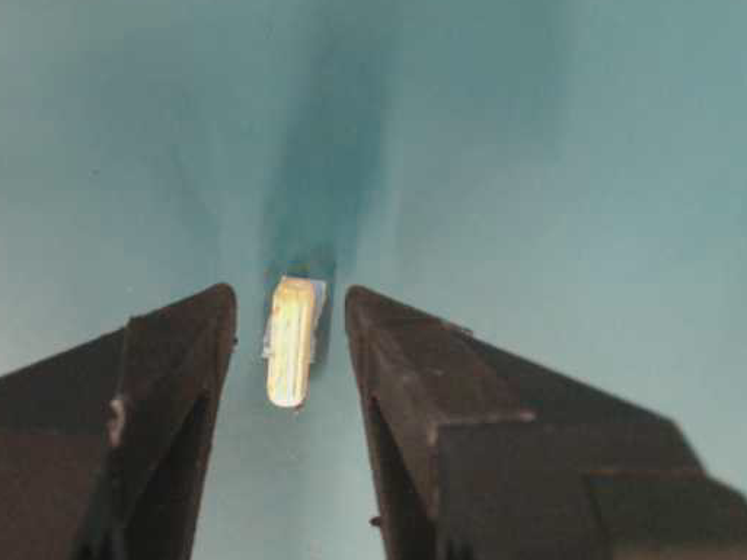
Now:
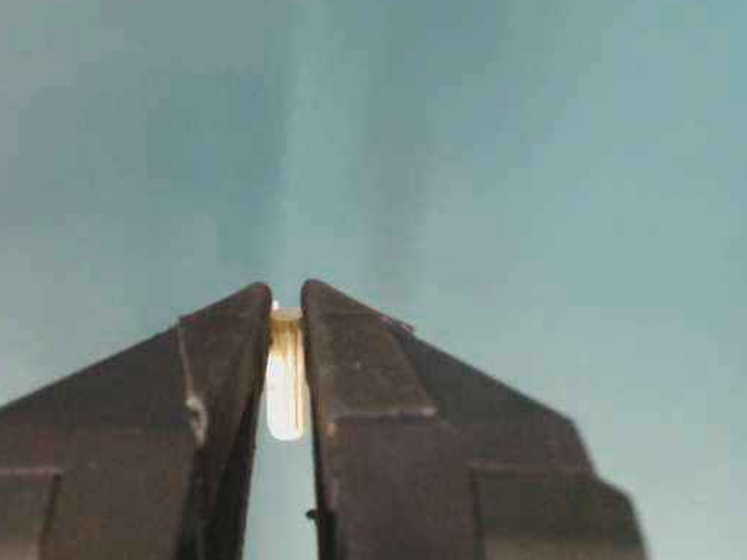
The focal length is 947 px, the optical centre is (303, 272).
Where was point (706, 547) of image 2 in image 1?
out of view
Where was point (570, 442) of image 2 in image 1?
on the gripper
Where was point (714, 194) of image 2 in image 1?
out of view
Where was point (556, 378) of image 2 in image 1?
[623, 384]
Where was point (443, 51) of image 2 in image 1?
[502, 21]
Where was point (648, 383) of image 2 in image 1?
[726, 389]
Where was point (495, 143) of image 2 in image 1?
[561, 125]
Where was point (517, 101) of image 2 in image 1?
[587, 77]
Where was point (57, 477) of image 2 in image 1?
on the gripper
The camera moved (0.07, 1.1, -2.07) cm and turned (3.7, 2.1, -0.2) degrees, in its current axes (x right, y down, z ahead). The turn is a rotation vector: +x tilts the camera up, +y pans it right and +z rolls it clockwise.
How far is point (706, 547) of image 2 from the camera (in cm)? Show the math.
Match in image 1: out of view, so can't triangulate
Depth ≈ 22.4 cm
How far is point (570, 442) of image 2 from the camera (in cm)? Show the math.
Match in image 1: it moves with the camera, so can't triangulate
Depth ≈ 8.2 cm
